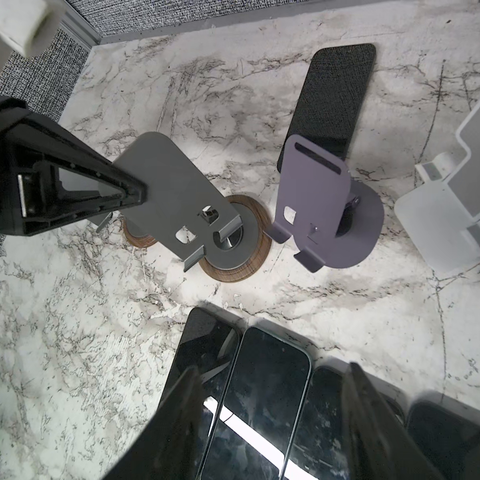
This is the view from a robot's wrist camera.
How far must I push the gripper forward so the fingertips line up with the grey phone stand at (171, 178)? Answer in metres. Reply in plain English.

Looks like 0.148 metres.

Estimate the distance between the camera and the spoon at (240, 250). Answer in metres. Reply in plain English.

I can't spot any spoon.

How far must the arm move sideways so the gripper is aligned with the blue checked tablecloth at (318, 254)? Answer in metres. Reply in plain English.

This photo doesn't show any blue checked tablecloth.

